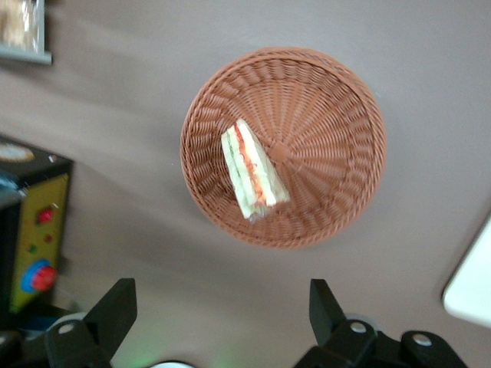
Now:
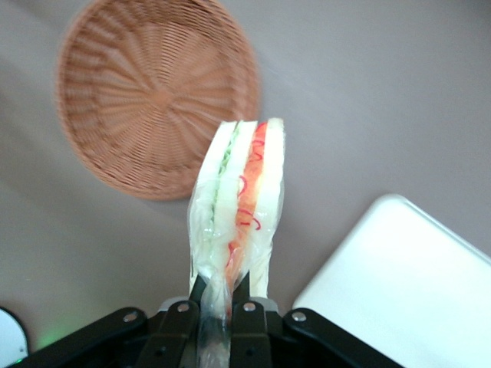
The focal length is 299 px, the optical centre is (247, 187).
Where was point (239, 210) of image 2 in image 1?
out of view
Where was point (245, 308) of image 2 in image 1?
on the gripper
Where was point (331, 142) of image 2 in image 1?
[452, 146]
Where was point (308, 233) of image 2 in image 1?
[442, 234]
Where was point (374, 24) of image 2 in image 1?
[480, 19]
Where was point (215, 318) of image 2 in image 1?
moved
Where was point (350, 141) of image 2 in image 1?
[471, 140]
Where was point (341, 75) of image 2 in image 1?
[451, 81]
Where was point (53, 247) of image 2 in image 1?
[205, 303]
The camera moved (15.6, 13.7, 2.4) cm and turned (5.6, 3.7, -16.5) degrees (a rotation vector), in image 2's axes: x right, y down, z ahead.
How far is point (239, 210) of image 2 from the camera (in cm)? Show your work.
Match in image 1: out of view, so can't triangulate
Estimated depth ≈ 15.2 cm
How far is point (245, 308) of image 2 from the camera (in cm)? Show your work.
Match in image 1: it moves with the camera, so can't triangulate
Estimated depth ≈ 11.5 cm
